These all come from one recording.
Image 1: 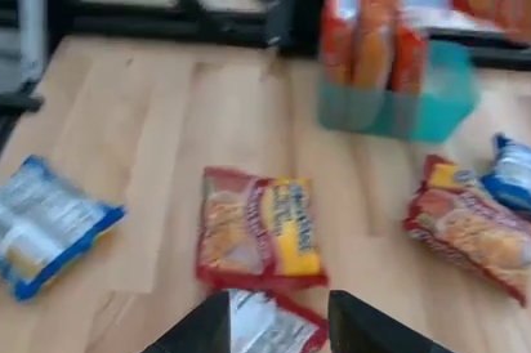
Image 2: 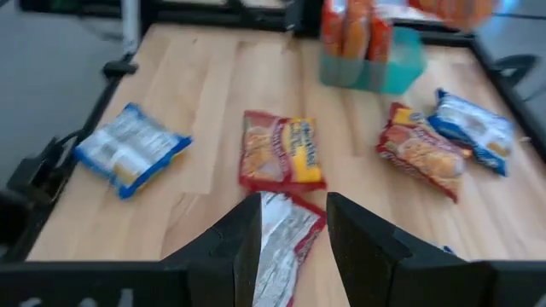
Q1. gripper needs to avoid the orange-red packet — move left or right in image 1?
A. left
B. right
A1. A

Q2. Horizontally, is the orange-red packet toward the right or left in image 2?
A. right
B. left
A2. A

